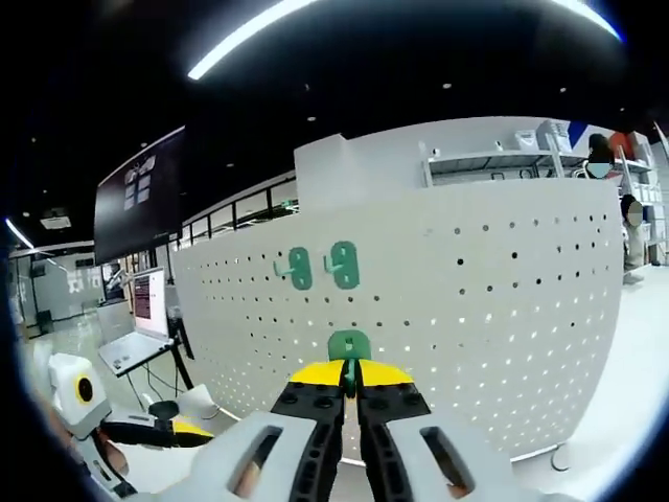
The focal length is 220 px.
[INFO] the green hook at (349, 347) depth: 4.7 inches.
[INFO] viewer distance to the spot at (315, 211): 8.5 inches.
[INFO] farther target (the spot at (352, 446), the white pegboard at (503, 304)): The spot at (352, 446).
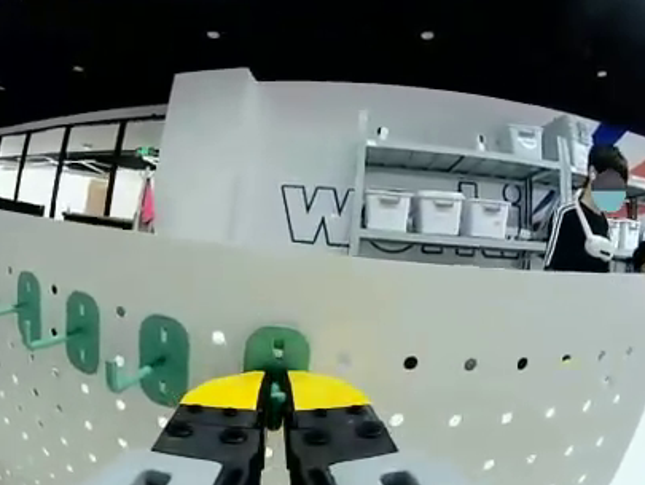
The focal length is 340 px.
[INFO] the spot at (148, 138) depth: 124.1 inches.
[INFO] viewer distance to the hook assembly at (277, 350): 4.9 inches.
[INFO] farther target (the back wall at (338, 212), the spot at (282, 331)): The back wall at (338, 212).
